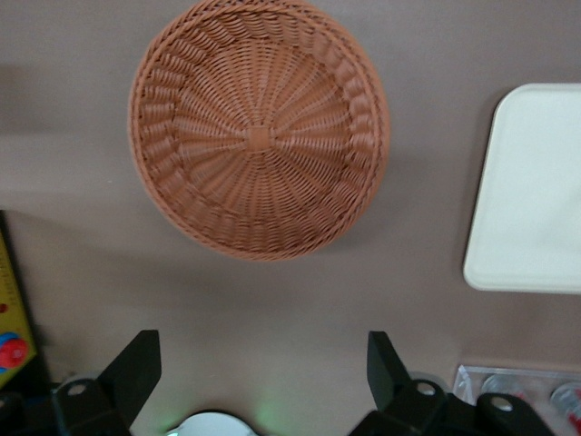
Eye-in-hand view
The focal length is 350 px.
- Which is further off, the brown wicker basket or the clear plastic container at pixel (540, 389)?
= clear plastic container
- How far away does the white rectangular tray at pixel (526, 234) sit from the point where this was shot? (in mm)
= 465
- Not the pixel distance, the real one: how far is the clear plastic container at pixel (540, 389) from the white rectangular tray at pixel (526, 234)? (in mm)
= 276
